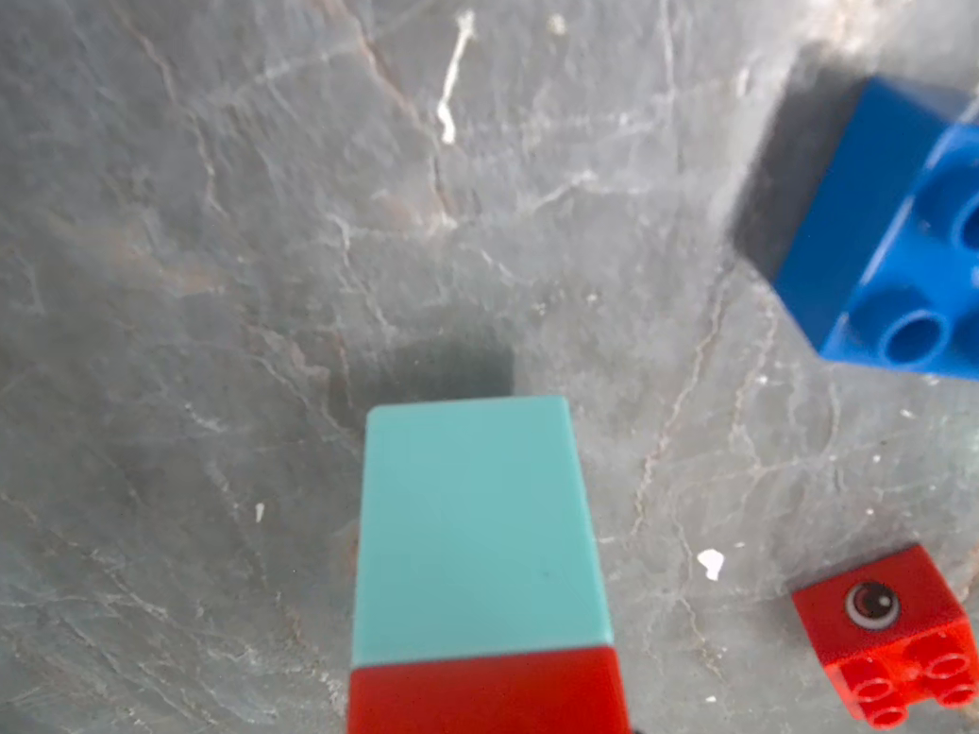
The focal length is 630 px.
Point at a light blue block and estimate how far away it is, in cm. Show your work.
Pixel: (479, 570)
Edge pixels: (462, 401), (482, 656)
Span in the image = √((482 − 462)² + (656 − 401)²) = 256 px
Actual span ≈ 3.6 cm
Distance = focal length × actual span / span in the image = 630 × 3.6 / 256 = 8.9 cm
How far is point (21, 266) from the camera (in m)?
0.10
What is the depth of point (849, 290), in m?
0.09
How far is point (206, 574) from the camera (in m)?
0.15
